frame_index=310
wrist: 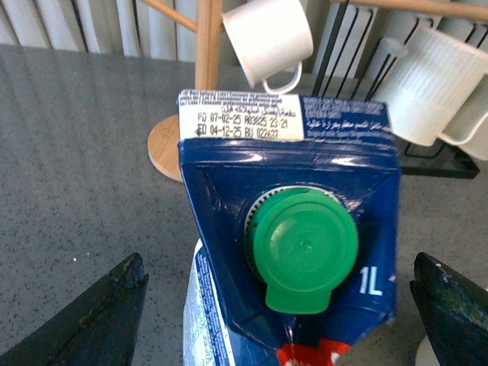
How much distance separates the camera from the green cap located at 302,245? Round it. Roughly 0.08m.
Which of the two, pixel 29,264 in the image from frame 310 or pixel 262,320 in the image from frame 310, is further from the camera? That's pixel 29,264 in the image from frame 310.
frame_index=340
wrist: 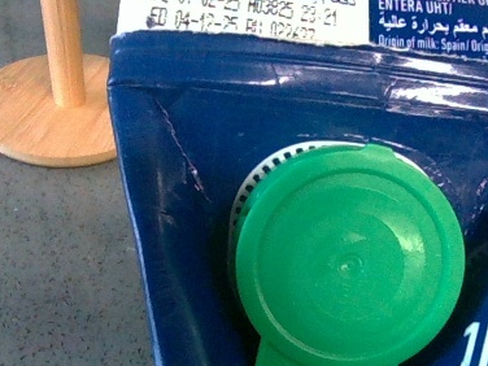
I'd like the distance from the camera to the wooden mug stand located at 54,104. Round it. It's 0.36m away.
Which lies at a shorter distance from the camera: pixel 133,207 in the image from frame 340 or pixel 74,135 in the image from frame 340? Pixel 133,207 in the image from frame 340 is nearer the lens.
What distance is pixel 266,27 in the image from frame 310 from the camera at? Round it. Somewhere near 0.28m.
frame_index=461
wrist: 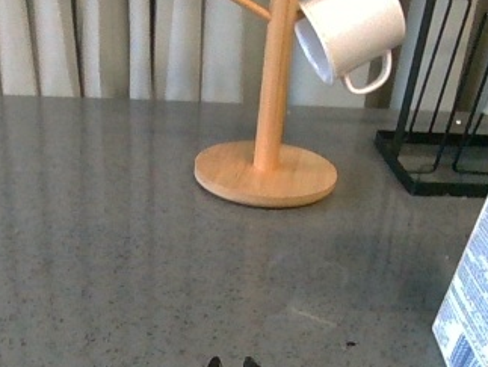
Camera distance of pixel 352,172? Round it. Maybe 0.59m.
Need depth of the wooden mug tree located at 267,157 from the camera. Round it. Around 0.54m.
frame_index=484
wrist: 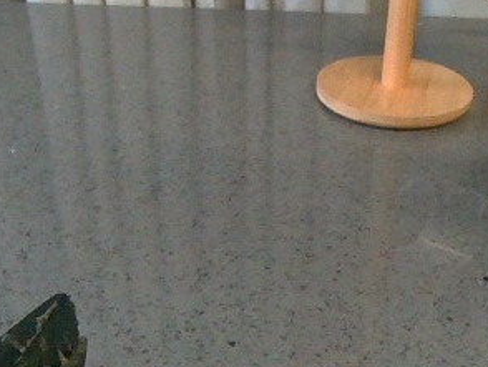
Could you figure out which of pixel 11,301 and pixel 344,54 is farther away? Pixel 344,54 is more distant.
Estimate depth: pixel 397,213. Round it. 0.39m or so.
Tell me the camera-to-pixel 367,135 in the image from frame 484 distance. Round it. Around 0.48m.
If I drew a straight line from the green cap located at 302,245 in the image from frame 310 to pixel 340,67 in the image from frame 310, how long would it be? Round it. Looks like 0.53m.
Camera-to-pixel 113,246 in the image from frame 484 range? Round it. 0.37m or so.
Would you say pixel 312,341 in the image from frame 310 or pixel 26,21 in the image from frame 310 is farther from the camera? My answer is pixel 26,21 in the image from frame 310.
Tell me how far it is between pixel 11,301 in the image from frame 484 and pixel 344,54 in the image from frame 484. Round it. Approximately 0.41m.
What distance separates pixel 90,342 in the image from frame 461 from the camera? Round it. I'd say 0.32m.
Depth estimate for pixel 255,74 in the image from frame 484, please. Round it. Close to 0.58m.
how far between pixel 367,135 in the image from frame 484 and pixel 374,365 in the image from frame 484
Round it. About 0.23m apart.
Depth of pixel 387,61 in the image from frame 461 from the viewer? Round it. 0.52m from the camera.
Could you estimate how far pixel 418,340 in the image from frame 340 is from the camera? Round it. 0.07m.
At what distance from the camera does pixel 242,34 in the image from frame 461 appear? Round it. That's 0.72m.
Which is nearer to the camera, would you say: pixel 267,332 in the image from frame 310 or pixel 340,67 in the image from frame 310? The nearer one is pixel 267,332 in the image from frame 310.
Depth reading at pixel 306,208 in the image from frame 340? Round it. Roughly 0.07m.
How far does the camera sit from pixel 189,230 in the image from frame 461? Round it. I'd say 0.46m.
